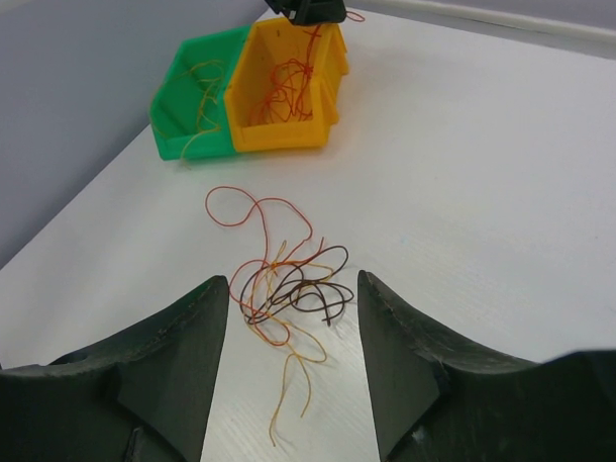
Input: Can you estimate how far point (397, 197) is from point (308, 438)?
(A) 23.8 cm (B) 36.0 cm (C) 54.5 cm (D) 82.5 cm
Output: (A)
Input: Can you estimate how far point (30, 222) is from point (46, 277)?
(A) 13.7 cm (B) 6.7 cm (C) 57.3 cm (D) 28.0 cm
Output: (A)
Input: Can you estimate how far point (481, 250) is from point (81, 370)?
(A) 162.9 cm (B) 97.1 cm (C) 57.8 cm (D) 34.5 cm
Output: (D)
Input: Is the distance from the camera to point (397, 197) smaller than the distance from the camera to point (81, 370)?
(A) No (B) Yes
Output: (A)
